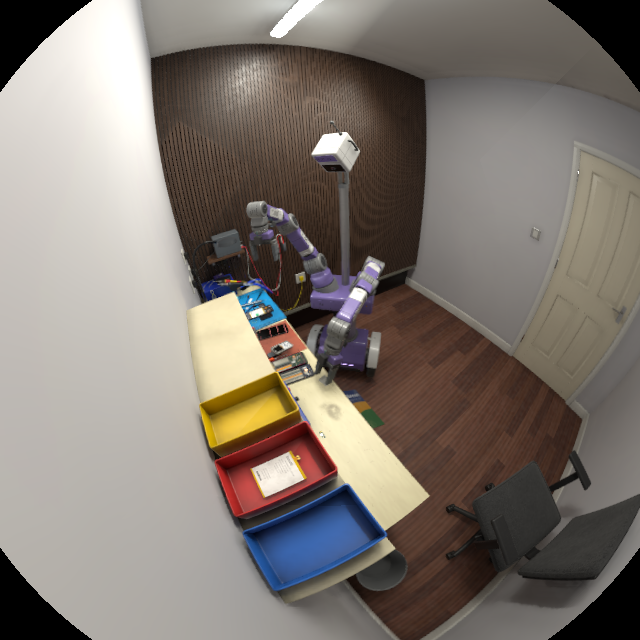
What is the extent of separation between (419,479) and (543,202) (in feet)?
7.219

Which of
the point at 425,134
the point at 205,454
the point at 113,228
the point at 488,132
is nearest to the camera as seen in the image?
the point at 113,228

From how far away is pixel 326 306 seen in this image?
4.705 ft

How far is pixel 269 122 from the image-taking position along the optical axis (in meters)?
1.127

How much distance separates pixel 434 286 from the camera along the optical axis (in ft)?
8.288

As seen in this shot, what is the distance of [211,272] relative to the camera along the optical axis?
59.84 inches

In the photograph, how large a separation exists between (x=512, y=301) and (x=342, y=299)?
167.0 cm

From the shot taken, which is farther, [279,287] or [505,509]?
[279,287]

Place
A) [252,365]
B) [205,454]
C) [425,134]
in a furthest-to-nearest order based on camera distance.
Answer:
[425,134]
[252,365]
[205,454]

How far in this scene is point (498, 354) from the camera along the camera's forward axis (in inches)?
73.48

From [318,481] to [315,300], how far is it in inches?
46.39

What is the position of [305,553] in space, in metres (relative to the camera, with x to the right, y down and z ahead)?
(-0.023, 0.364, 0.241)

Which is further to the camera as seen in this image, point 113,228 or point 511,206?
point 511,206

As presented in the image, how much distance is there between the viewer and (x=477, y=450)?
1226 mm

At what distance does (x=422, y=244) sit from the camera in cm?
244.5

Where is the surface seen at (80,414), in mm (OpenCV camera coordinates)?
(-177, 70, 100)

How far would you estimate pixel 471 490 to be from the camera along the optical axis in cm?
101.9

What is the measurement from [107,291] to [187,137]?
1376 mm

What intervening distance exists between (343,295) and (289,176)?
0.915 m

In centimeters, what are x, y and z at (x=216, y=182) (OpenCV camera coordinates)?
(-65.1, -86.5, 121.7)

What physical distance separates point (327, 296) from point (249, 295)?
538 mm

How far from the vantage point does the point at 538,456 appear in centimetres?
102.3

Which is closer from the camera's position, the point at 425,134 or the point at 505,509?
the point at 505,509
